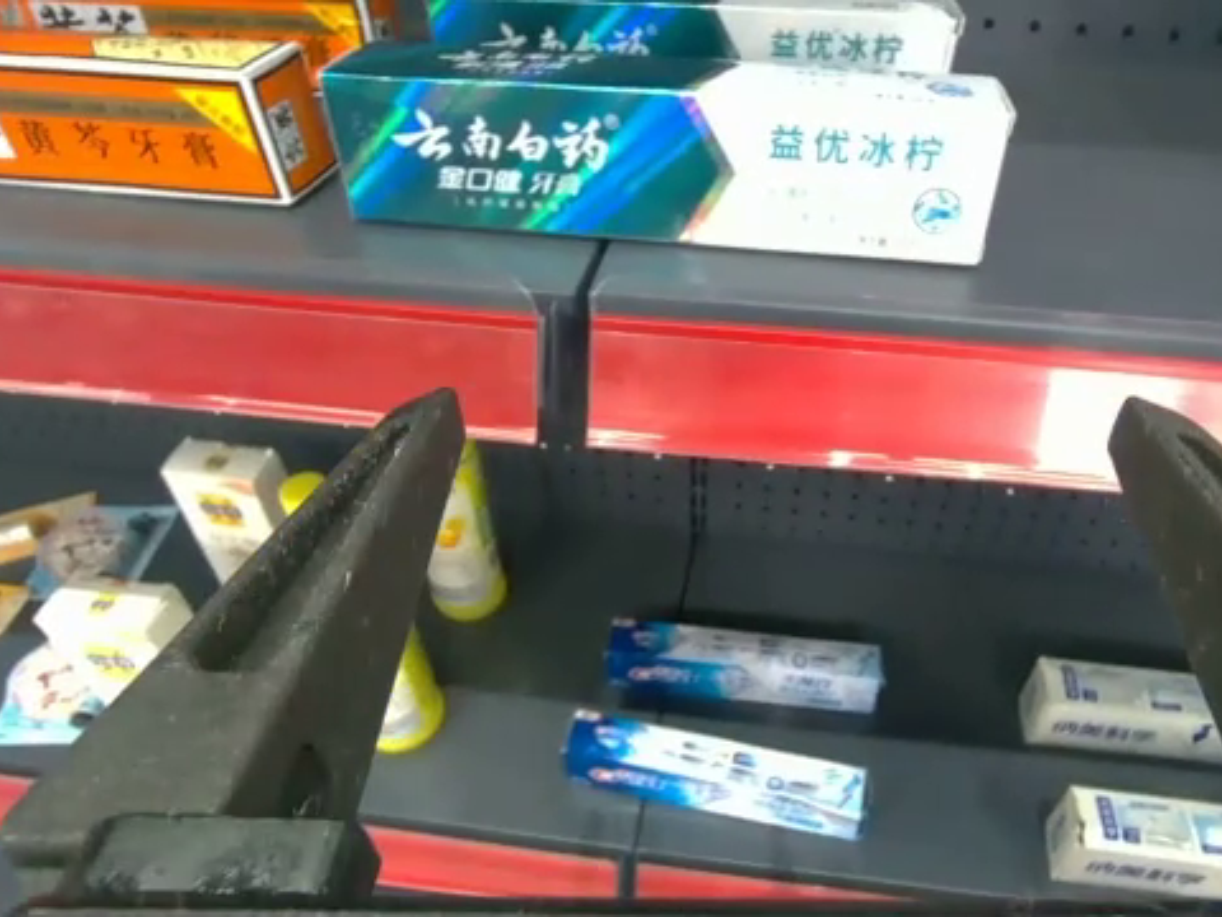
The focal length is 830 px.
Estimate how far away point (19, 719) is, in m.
0.596
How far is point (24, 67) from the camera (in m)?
0.279
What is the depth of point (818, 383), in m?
0.251
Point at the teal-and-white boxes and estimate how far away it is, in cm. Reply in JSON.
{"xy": [670, 154], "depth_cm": 26.0}
